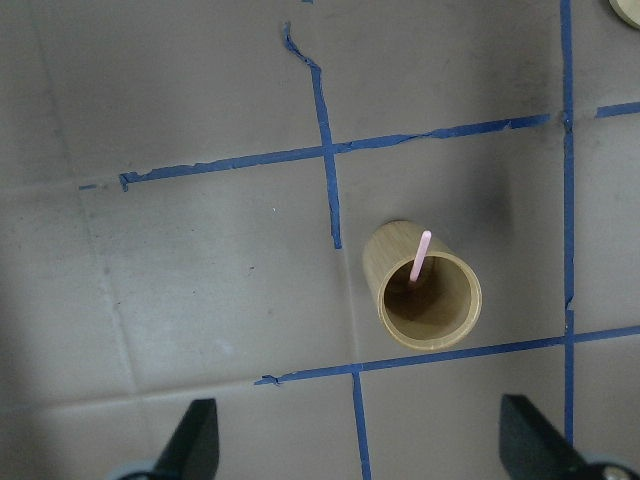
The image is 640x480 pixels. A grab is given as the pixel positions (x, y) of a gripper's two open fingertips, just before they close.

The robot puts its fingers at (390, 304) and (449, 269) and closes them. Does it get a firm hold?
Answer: No

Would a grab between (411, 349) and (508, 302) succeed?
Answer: No

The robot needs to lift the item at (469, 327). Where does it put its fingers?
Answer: [[374, 313], [467, 259]]

